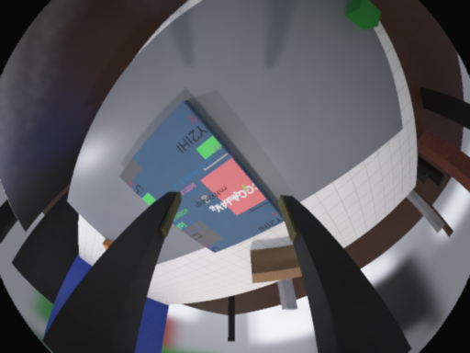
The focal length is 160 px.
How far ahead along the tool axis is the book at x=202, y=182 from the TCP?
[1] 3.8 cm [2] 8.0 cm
2
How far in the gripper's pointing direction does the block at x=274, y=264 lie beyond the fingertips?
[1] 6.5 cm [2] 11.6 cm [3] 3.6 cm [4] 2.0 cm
1
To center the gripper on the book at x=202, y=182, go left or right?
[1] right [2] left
2
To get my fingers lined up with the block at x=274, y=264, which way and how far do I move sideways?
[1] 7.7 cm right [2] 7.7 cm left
1
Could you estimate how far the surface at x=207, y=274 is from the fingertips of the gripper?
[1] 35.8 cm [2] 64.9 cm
1
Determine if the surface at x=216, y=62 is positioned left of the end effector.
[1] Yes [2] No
1
